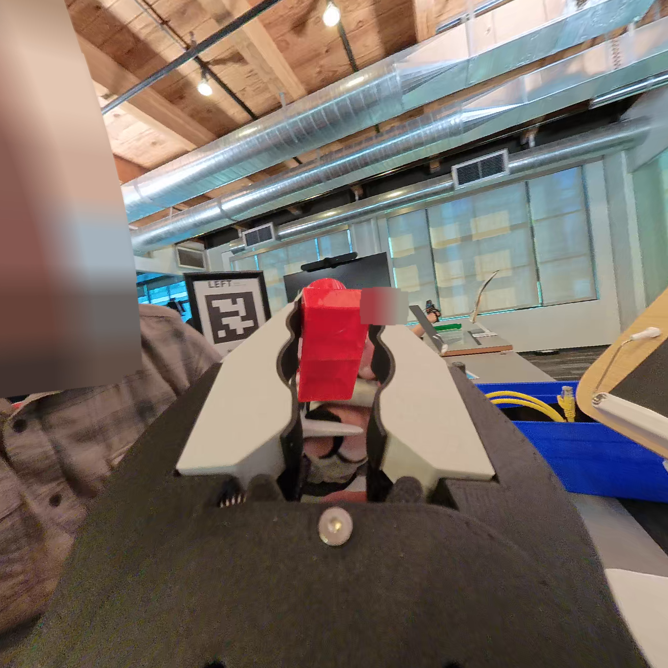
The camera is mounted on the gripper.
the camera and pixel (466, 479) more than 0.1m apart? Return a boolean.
False
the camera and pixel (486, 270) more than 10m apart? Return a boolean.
False
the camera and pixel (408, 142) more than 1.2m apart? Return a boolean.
True
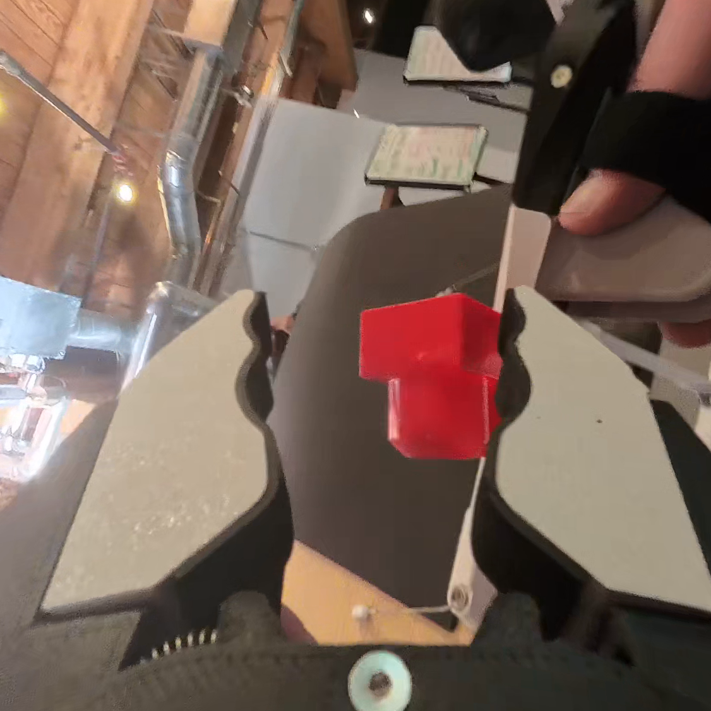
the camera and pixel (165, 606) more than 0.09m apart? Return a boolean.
False
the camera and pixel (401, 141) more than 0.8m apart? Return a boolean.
True
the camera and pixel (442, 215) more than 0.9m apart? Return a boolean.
False
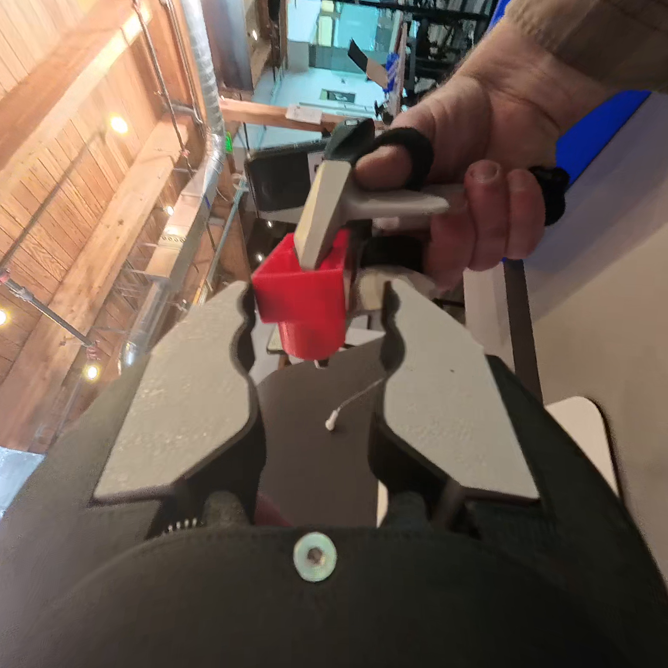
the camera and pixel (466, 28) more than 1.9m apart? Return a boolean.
True
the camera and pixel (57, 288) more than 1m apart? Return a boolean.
True
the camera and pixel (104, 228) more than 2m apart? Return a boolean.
True
